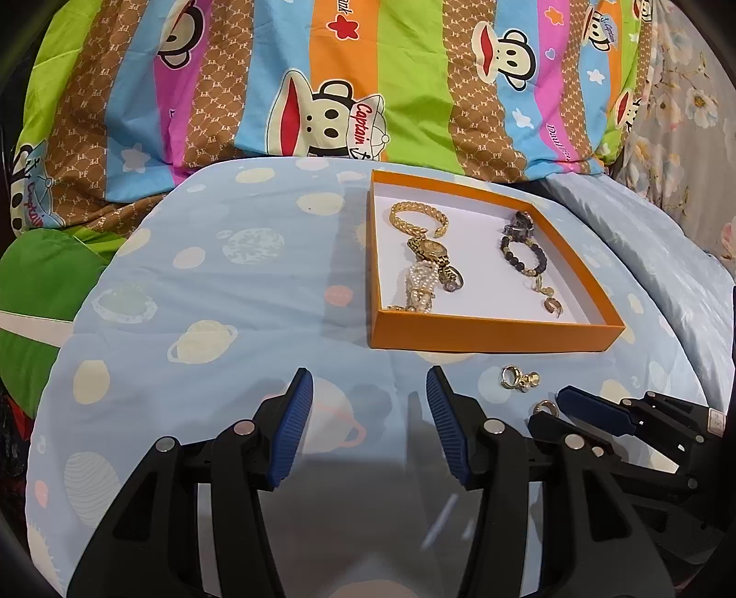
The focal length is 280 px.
Which one is farther, camera-wise: the spot at (143, 189) or the spot at (458, 237)?
The spot at (143, 189).
How far is the spot at (601, 308) from where the picture was taken, in inches?
7.3 inches.
I'd like to know how much farther the spot at (273, 180) is than the spot at (534, 259) from where the camera is. (in inches)
1.8 inches.
Tell me the distance from the viewpoint to the spot at (408, 129). (in inches)
17.9 inches.
Is the spot at (162, 431) less than 2.6 inches out from the lens?
No.
what is distance between the spot at (458, 237) and the spot at (143, 189)
(in inches)
20.3 inches.
Between the spot at (273, 180) and the spot at (601, 308), how far is it, in inches?
14.7 inches.
